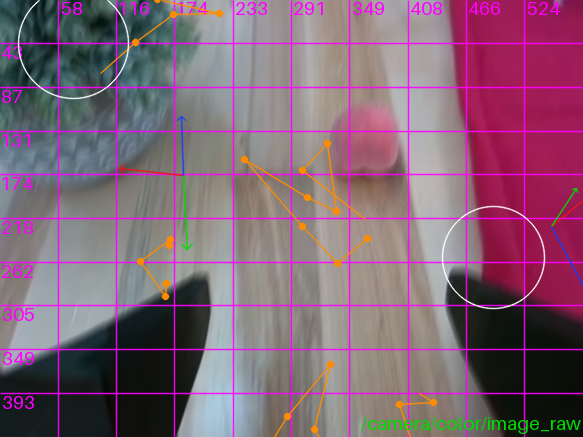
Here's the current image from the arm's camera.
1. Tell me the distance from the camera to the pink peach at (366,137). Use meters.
Somewhere near 0.171m.
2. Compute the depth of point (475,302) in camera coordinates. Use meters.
The depth is 0.092m.
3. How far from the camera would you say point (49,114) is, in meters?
0.128m.
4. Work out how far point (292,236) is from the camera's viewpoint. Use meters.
Close to 0.173m.
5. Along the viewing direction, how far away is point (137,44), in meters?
It's about 0.142m away.
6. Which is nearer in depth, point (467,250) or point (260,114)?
Point (467,250) is closest.
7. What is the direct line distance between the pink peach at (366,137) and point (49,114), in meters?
Just about 0.120m.
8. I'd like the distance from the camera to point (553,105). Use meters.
Estimated at 0.191m.
